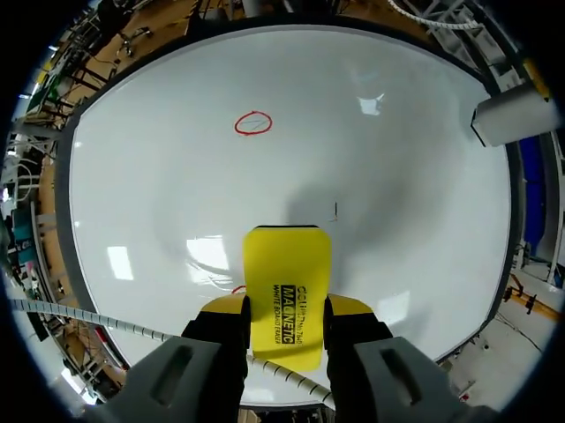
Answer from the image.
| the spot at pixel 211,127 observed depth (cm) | 16 |
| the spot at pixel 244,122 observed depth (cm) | 16 |
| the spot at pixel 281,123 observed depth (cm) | 16 |
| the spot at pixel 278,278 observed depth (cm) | 10 |
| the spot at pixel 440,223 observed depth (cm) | 17 |
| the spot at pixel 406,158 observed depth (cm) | 16 |
